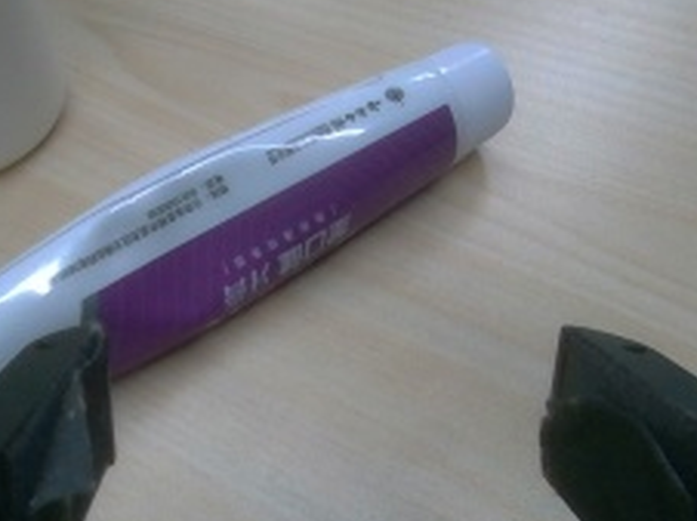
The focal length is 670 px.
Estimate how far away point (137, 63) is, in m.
0.23
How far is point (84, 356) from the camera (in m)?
0.09
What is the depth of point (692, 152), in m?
0.19
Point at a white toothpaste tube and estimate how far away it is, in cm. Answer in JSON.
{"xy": [229, 220], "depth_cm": 15.1}
